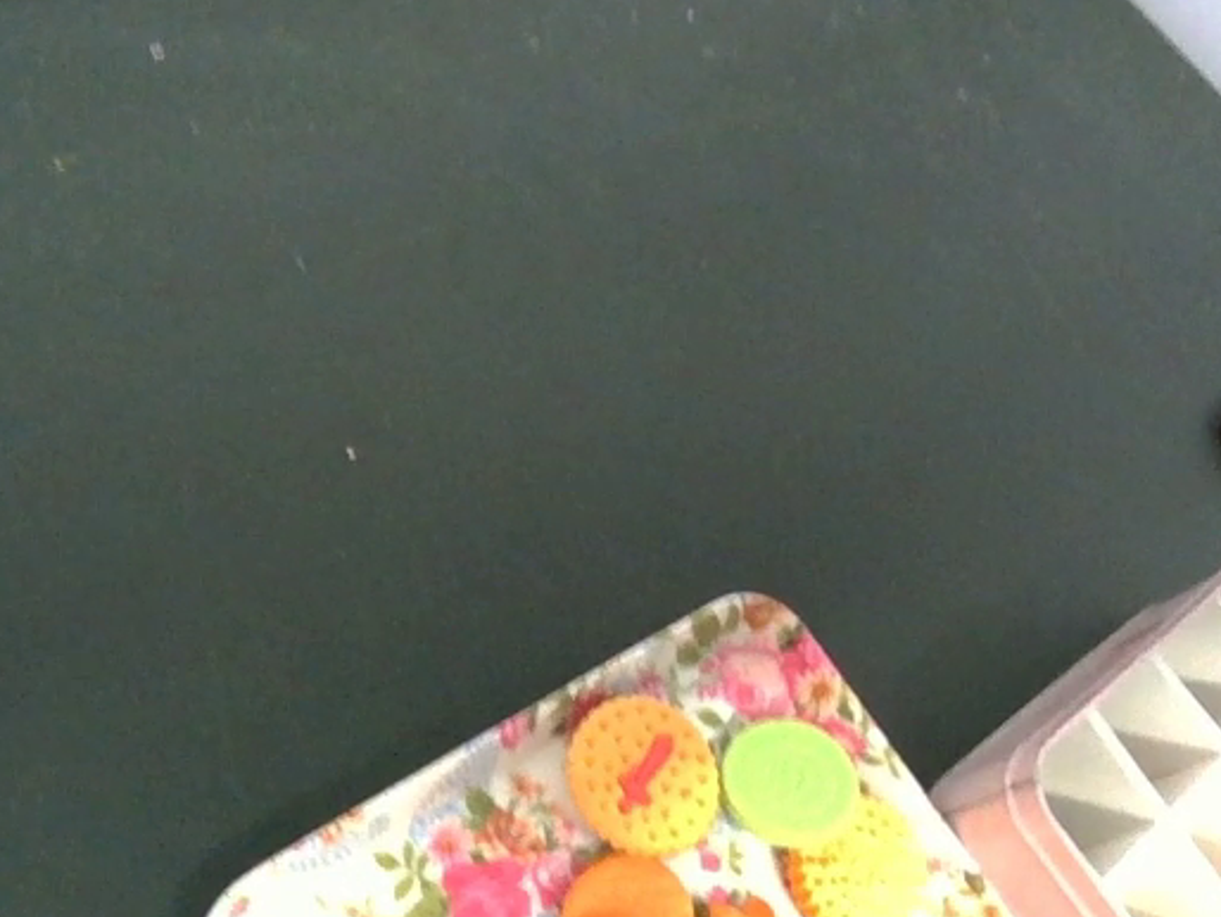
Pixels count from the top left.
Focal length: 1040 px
[request] From this view, does the orange cookie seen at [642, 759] appear narrower than 0.06 m? Format: JSON
[reply] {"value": true}
[request] Toward the flower-patterned tray seen at [438, 870], how far does the orange cookie seen at [642, 759] need to go in each camera direction: left/right, up/down, forward/back? Answer in meters. Use signs: + is left and down and forward. Format: JSON
[reply] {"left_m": 0.058, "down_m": 0.028, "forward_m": -0.020}
